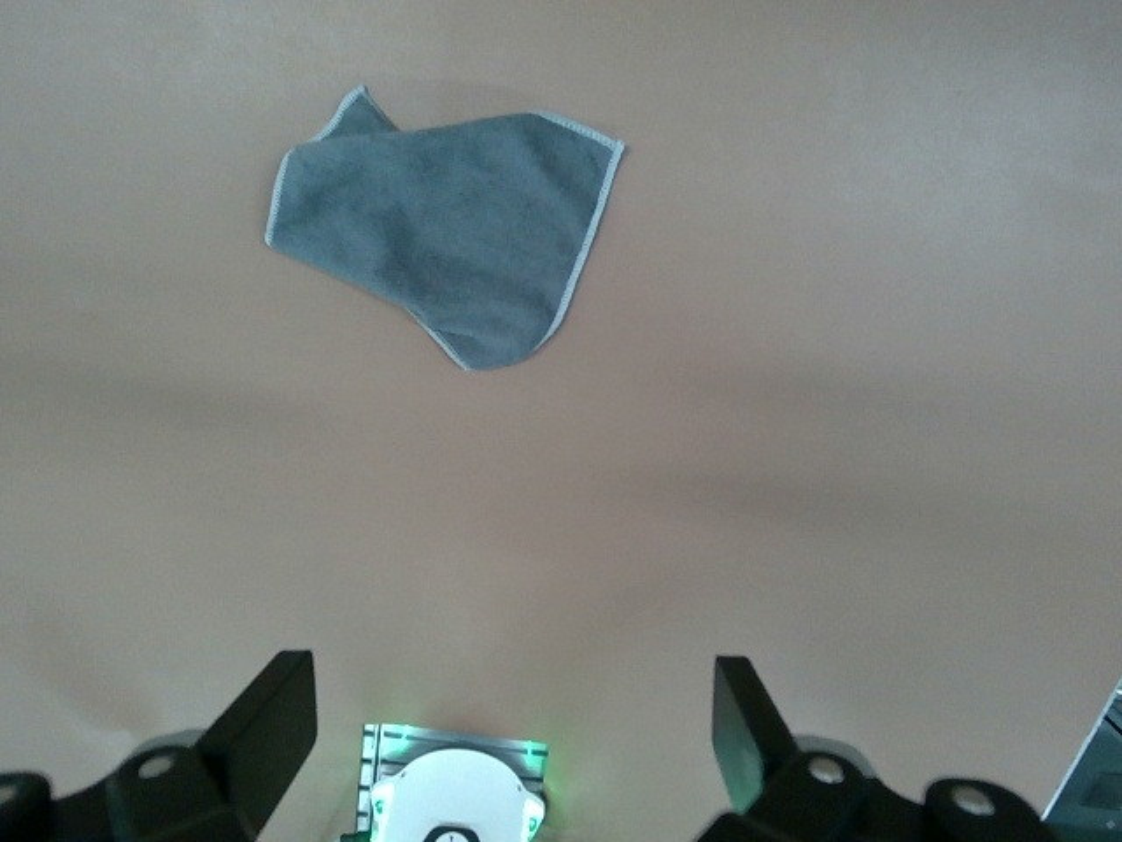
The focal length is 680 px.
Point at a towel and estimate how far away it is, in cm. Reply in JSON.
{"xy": [446, 227], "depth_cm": 53.8}
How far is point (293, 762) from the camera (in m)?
0.139
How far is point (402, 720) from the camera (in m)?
0.705
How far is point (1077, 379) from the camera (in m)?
0.589
